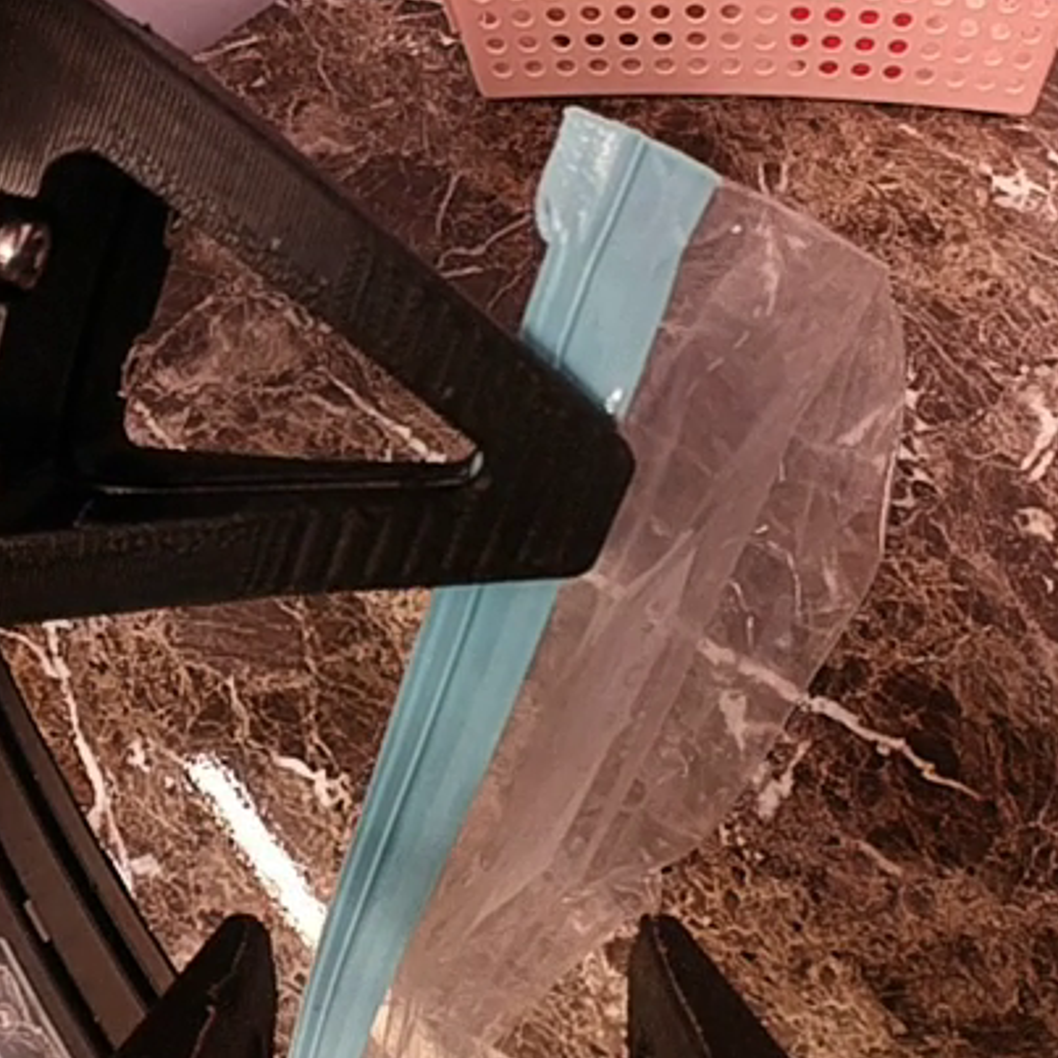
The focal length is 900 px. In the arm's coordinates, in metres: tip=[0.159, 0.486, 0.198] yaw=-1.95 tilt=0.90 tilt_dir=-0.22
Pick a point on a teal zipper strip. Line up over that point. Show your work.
Teal zipper strip: at (620, 200)
Where the gripper would land: (571, 917)
Error right in the image ≈ 0.026 m
Error up in the image ≈ 0.071 m
Image right, in the arm's axes = (cos(yaw), sin(yaw)) = (cos(-1.95), sin(-1.95)) = (-0.370, -0.929)
Image up, in the arm's axes = (-sin(yaw), cos(yaw)) = (0.929, -0.370)
Move = error right × image right + error up × image up = 0.026 × (-0.370, -0.929) + 0.071 × (0.929, -0.370) = (0.056, -0.050) m
New position = tip + move = (0.159, 0.486) + (0.056, -0.050) = (0.215, 0.436) m
Distance to move = √(0.056² + (-0.050)²) = 0.075 m
Lined up already (within 0.02 m)? 0.075 ≥ 0.02, so no
